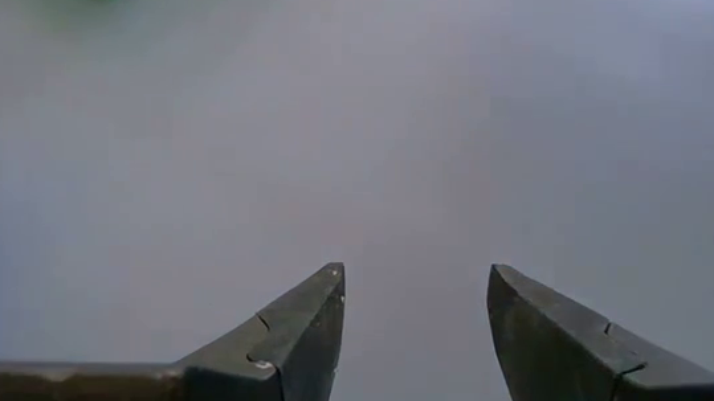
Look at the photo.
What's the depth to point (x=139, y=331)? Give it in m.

I'd estimate 0.241 meters.

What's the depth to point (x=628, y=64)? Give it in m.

I'd estimate 0.304 meters.

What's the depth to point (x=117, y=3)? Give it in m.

I'd estimate 0.308 meters.

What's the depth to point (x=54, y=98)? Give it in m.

I'd estimate 0.283 meters.

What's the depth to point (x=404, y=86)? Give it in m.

I'd estimate 0.292 meters.

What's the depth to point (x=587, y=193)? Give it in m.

I'd estimate 0.272 meters.

